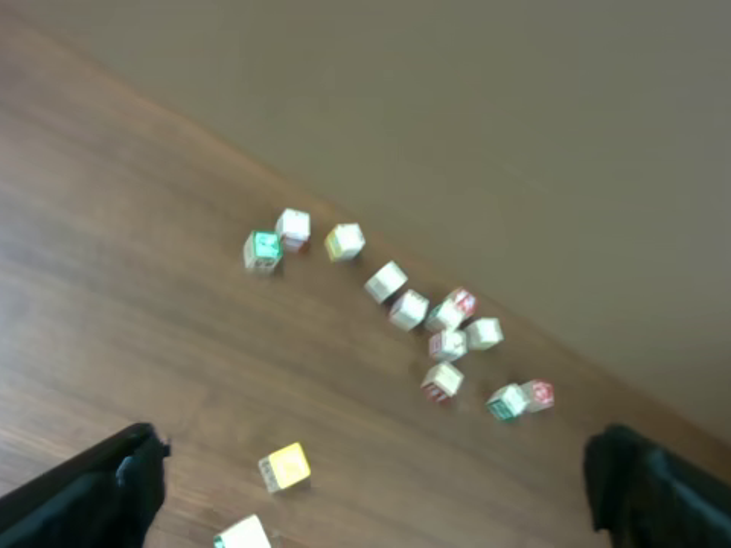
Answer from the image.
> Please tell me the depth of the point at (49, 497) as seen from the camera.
approximately 2.6 inches
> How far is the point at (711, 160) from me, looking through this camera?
approximately 18.2 inches
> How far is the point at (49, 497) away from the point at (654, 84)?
approximately 19.9 inches
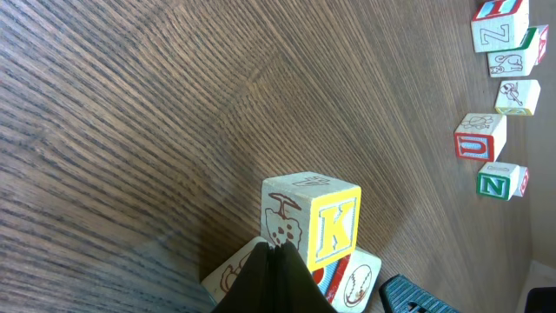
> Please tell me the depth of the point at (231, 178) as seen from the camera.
approximately 4.4 inches
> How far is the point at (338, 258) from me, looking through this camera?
approximately 4.5 inches
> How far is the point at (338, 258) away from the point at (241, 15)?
approximately 4.0 inches
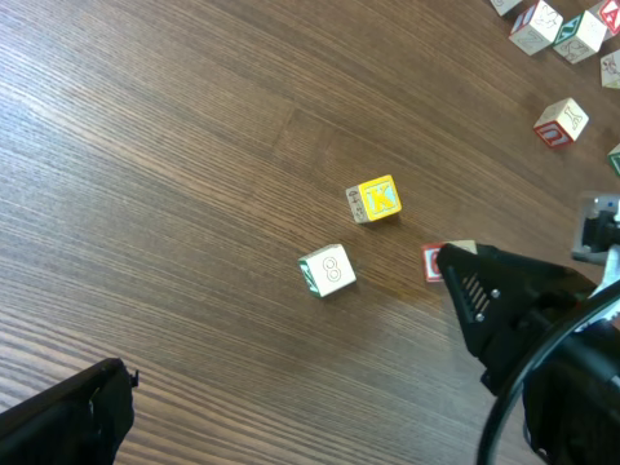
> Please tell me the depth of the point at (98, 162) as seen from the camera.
approximately 11.9 inches
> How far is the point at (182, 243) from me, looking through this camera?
approximately 12.3 inches
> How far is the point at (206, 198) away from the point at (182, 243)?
approximately 1.5 inches
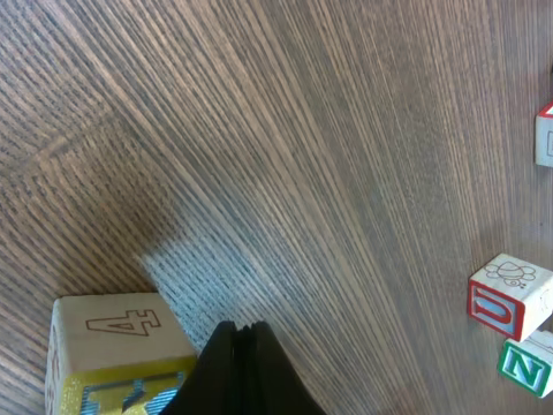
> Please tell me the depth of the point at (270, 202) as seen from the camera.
approximately 4.8 inches
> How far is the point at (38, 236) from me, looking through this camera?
approximately 3.4 inches
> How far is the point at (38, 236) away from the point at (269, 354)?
approximately 2.4 inches
